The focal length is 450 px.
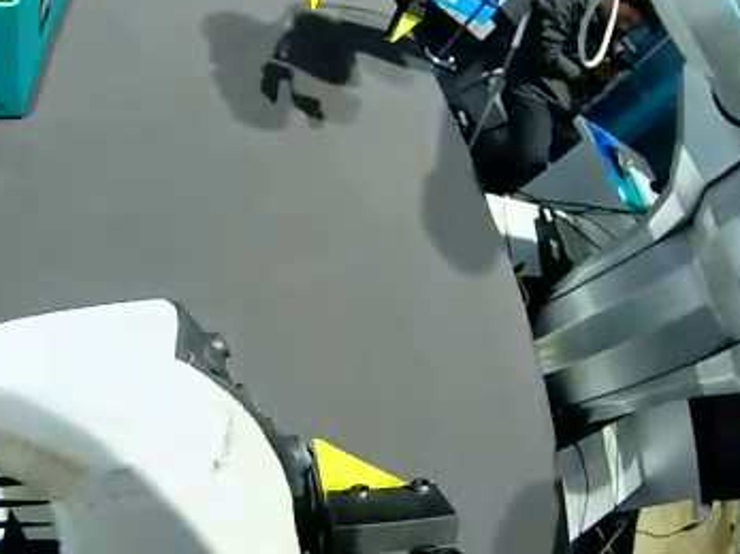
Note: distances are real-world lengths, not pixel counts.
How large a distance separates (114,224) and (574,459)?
964mm

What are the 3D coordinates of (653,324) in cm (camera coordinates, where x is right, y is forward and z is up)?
(50.1, 67.5, -8.0)

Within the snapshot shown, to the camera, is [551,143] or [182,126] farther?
[551,143]

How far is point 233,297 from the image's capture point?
1.243ft

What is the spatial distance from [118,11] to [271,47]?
217mm

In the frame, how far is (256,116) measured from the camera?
19.08 inches

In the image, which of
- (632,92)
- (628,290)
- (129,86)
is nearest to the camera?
(129,86)

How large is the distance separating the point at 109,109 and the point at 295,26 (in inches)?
13.47

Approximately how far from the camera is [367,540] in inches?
2.95

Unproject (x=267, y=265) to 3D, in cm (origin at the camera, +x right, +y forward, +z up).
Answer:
(-9.5, 41.1, 1.1)

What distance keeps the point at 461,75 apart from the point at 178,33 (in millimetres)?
2312

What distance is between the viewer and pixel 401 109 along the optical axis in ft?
2.10

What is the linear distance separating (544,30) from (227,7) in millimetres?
1318

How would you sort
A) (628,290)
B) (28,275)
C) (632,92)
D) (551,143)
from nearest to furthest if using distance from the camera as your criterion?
1. (28,275)
2. (628,290)
3. (551,143)
4. (632,92)

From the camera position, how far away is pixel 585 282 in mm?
875

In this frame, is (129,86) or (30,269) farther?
(129,86)

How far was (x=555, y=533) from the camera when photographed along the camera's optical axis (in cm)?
47.1

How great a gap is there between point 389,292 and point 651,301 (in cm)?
52.1

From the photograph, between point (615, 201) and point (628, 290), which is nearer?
point (628, 290)

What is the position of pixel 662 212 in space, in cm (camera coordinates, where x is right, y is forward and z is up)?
(55.1, 70.8, 11.8)

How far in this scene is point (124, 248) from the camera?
0.34 meters

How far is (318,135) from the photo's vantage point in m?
0.52

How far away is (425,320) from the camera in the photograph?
48.8 centimetres
